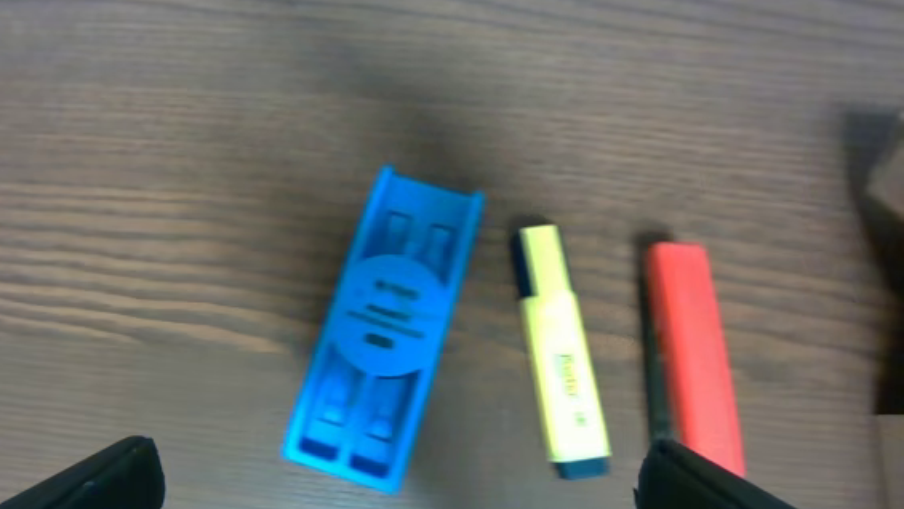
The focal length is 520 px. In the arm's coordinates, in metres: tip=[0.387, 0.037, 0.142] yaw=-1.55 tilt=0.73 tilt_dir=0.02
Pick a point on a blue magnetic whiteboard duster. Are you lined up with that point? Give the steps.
Blue magnetic whiteboard duster: at (357, 412)
Spot straight below the gripper: (392, 445)
Gap right in the picture ≈ -0.016 m
Gap up in the picture ≈ 0.014 m
Picture right, in the arm's axes = (cos(yaw), sin(yaw)) = (cos(-1.55), sin(-1.55)) = (0.021, -1.000)
Picture up, in the arm's axes = (-sin(yaw), cos(yaw)) = (1.000, 0.021)
Move = gap right × picture right + gap up × picture up = -0.016 × (0.021, -1.000) + 0.014 × (1.000, 0.021) = (0.014, 0.016) m
Goal = tip + move = (0.387, 0.037) + (0.014, 0.016) = (0.401, 0.053) m
Length of the move = √(0.014² + 0.016²) = 0.021 m
Lined up (within 0.02 m)? 0.021 ≥ 0.02, so no
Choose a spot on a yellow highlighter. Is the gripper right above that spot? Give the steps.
Yellow highlighter: at (557, 344)
Spot straight below the gripper: (392, 445)
Gap right in the picture ≈ 0.075 m
Gap up in the picture ≈ 0.045 m
Picture right, in the arm's axes = (cos(yaw), sin(yaw)) = (cos(-1.55), sin(-1.55)) = (0.021, -1.000)
Picture up, in the arm's axes = (-sin(yaw), cos(yaw)) = (1.000, 0.021)
Move = gap right × picture right + gap up × picture up = 0.075 × (0.021, -1.000) + 0.045 × (1.000, 0.021) = (0.047, -0.074) m
Goal = tip + move = (0.387, 0.037) + (0.047, -0.074) = (0.434, -0.037) m
Length of the move = √(0.047² + (-0.074)²) = 0.088 m
Lined up (within 0.02 m)? 0.088 ≥ 0.02, so no
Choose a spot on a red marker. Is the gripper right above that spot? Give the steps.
Red marker: at (677, 274)
Spot straight below the gripper: (392, 445)
Gap right in the picture ≈ 0.125 m
Gap up in the picture ≈ 0.074 m
Picture right, in the arm's axes = (cos(yaw), sin(yaw)) = (cos(-1.55), sin(-1.55)) = (0.021, -1.000)
Picture up, in the arm's axes = (-sin(yaw), cos(yaw)) = (1.000, 0.021)
Move = gap right × picture right + gap up × picture up = 0.125 × (0.021, -1.000) + 0.074 × (1.000, 0.021) = (0.077, -0.123) m
Goal = tip + move = (0.387, 0.037) + (0.077, -0.123) = (0.464, -0.086) m
Length of the move = √(0.077² + (-0.123)²) = 0.145 m
Lined up (within 0.02 m)? 0.145 ≥ 0.02, so no
